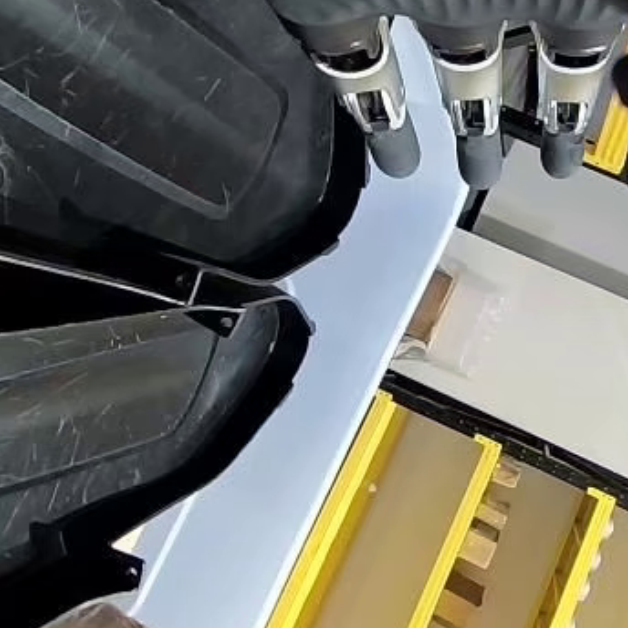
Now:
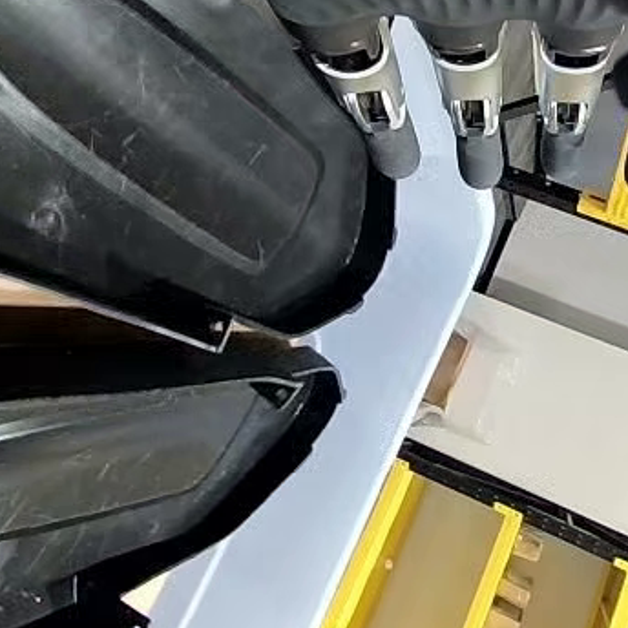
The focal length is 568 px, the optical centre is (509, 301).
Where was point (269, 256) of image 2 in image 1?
[234, 199]
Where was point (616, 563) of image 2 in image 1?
[589, 491]
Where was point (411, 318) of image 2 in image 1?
[390, 259]
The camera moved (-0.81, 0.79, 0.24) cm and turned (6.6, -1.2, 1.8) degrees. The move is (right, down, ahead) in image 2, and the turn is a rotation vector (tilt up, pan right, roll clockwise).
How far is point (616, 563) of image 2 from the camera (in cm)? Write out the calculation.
In image 1: (589, 491)
Lens distortion: small
Without the rotation = (589, 491) rotated by (-6.6, 1.2, -1.8) degrees = (613, 565)
Shift in x = 613 - 616 = -3 px, too small to triangulate
Estimated depth ≈ 126.8 cm
